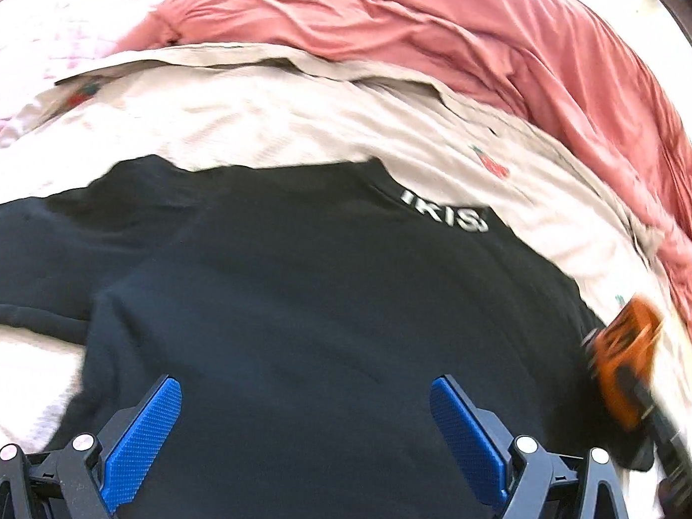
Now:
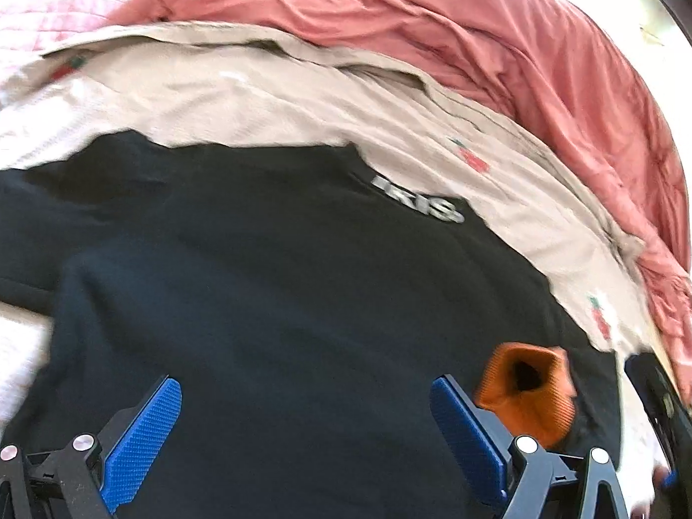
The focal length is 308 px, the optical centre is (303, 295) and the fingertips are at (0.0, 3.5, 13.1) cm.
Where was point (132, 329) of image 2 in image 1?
[167, 356]
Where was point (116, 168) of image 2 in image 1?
[139, 193]
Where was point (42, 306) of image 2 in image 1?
[74, 335]
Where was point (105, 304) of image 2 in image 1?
[136, 332]
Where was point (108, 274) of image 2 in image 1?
[138, 301]
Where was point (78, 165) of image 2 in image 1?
[100, 192]
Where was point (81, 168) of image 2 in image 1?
[103, 195]
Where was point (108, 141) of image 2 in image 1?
[129, 167]
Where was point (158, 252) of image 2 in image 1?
[187, 277]
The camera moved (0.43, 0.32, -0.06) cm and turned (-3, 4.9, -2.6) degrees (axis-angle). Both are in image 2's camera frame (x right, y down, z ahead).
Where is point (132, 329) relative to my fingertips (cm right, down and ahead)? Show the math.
Match in image 1: (167, 356)
Lens distortion: too large to triangulate
Depth by eye ≈ 14.1 cm
Right of the camera ≈ -8.8 cm
Down from the camera ≈ 1.7 cm
Offset = (right, down, depth) - fingertips = (-8.8, 1.7, 14.1) - (0.0, 3.5, 13.1) = (-8.8, -1.8, 1.0) cm
If I closed now, would that point be between the fingertips? no
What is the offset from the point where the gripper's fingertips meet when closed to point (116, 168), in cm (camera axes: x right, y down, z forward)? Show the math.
Match in image 1: (139, 193)
Lens distortion: too large to triangulate
Depth by eye ≈ 17.9 cm
Right of the camera ≈ -13.6 cm
Down from the camera ≈ -9.2 cm
Offset = (right, down, depth) - fingertips = (-13.6, -9.2, 17.9) - (0.0, 3.5, 13.1) = (-13.6, -12.7, 4.8) cm
If I closed now, would that point be between the fingertips? no
